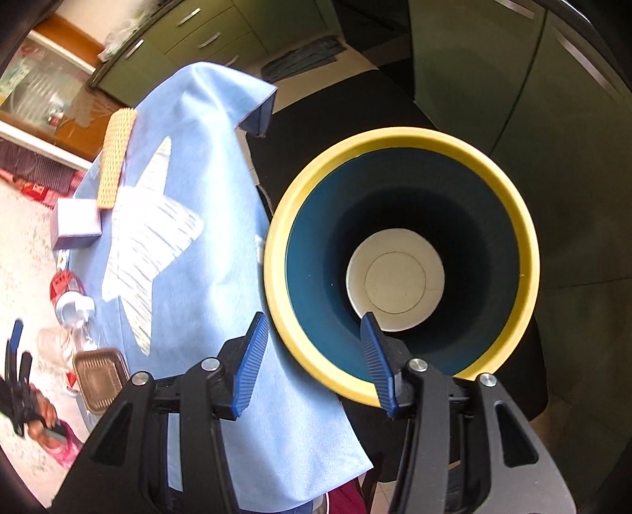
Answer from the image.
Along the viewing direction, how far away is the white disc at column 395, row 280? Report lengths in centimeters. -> 30.8 centimeters
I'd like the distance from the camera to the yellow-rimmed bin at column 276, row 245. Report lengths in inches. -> 7.9 inches
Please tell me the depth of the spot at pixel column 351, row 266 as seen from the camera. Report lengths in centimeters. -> 31.9 centimeters
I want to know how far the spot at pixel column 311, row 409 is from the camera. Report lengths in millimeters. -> 175 millimeters
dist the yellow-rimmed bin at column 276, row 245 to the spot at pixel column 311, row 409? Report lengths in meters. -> 0.142 meters
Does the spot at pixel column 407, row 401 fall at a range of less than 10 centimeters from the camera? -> yes
